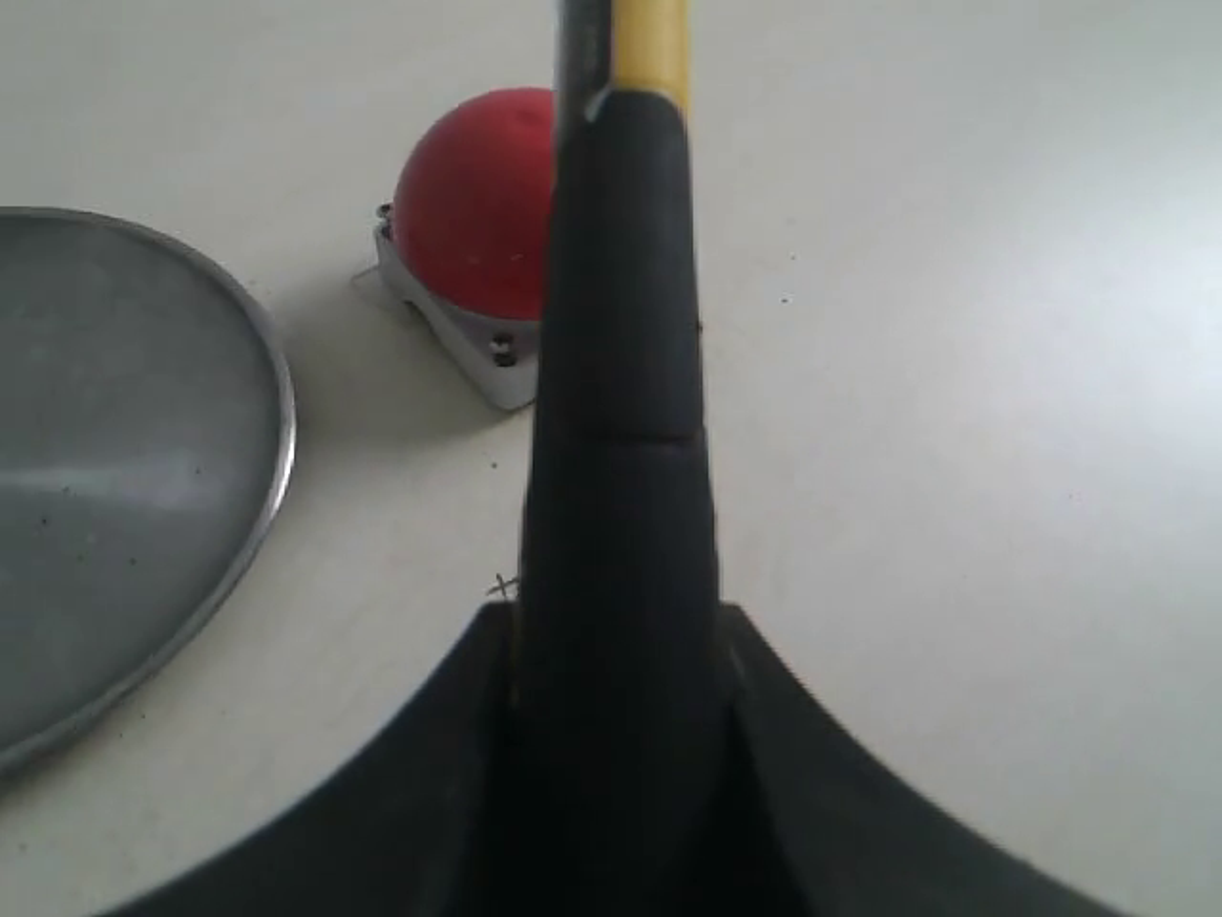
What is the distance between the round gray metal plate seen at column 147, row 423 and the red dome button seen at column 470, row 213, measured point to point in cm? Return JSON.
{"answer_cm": 12.5}
